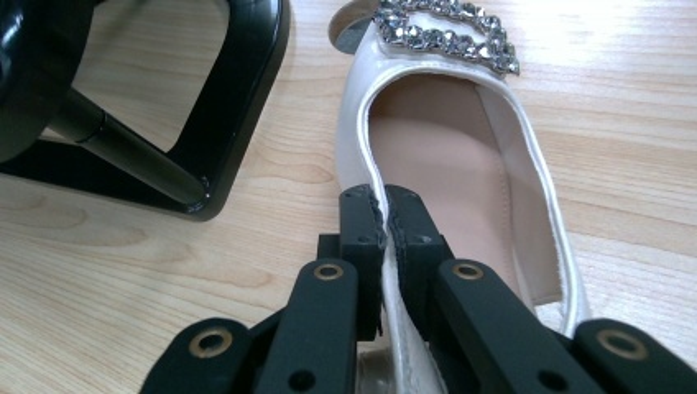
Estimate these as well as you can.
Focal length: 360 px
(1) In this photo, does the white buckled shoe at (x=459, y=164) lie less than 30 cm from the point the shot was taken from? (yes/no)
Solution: yes
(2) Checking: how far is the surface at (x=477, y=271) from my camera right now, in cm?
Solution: 7.3
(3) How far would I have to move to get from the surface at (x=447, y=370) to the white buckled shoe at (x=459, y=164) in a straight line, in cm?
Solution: 11.0
